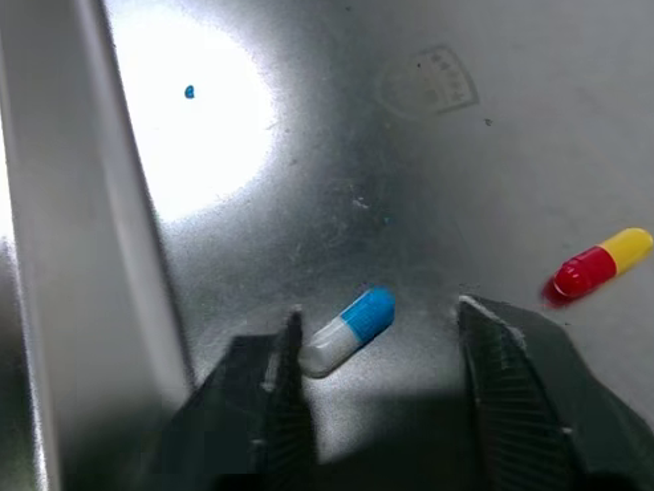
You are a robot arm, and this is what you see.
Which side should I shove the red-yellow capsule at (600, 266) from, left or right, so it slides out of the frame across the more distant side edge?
Right

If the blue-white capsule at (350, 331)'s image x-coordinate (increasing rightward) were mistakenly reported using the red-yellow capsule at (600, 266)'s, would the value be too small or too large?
Too large

